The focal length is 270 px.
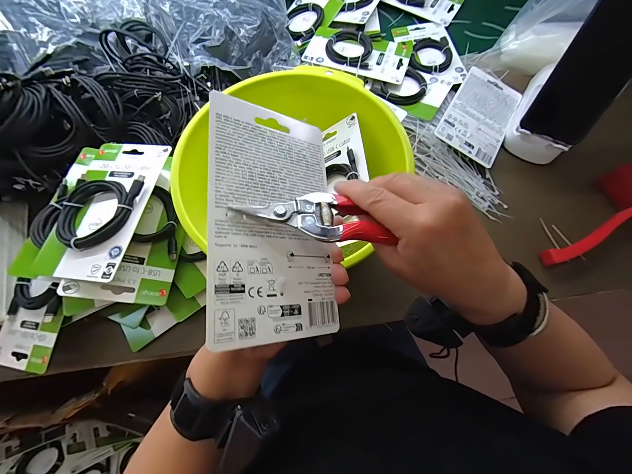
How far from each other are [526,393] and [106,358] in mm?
490

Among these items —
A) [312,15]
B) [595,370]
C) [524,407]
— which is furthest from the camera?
[312,15]

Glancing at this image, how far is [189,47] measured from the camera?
0.42 meters

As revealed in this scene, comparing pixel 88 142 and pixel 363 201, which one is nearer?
pixel 363 201

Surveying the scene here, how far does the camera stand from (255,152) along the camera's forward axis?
0.21m

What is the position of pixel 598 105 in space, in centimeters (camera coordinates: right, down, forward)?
(53.6, -25.0, 51.6)

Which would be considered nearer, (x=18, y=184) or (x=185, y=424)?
(x=185, y=424)

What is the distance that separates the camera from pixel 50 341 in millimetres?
316

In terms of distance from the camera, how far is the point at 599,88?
0.50 metres

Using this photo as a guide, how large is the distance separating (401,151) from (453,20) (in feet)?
1.40

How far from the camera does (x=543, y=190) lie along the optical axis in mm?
442

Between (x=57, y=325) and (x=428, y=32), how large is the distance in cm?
74.9

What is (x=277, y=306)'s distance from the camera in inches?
7.34

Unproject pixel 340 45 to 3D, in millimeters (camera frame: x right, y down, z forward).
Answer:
(44, -345, 489)

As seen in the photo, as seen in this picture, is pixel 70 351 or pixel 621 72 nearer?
pixel 70 351

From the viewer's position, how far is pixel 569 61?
54.6cm

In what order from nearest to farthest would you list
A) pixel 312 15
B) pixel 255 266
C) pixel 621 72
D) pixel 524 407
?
pixel 255 266 < pixel 524 407 < pixel 621 72 < pixel 312 15

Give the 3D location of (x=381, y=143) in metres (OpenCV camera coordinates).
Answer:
(0.086, -0.122, 0.356)

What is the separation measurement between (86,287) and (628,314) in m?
1.29

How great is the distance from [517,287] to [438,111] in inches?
13.89

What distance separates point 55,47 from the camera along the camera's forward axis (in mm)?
379

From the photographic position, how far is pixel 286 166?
22.1cm

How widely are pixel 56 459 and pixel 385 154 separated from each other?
86.0 cm
